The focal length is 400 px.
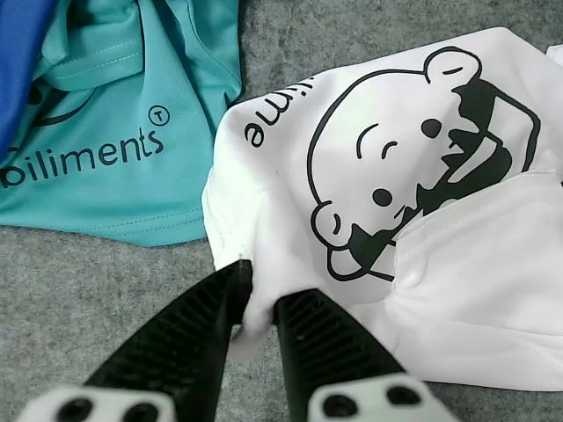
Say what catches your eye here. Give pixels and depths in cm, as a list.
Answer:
- teal shirt (113, 132): 23.9 cm

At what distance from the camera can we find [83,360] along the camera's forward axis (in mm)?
241

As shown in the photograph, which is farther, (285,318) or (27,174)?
(27,174)

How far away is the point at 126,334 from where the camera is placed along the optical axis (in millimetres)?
240

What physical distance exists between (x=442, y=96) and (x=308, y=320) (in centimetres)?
17.2

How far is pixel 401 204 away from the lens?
22.7 cm

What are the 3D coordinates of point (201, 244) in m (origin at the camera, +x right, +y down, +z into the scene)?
(-0.042, 0.024, 0.238)

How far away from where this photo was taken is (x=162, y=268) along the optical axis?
9.42 inches

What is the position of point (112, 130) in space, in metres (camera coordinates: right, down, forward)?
(-0.094, -0.045, 0.239)

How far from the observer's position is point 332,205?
8.48 inches

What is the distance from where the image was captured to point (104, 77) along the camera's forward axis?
0.722 feet

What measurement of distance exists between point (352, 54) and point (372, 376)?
205 mm

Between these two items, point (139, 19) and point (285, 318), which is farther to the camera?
point (139, 19)

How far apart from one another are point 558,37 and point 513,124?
6.4cm

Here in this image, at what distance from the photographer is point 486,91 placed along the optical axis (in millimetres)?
226

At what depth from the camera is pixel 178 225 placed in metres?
0.24

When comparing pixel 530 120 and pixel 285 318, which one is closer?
pixel 285 318

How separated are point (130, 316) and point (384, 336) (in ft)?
0.48
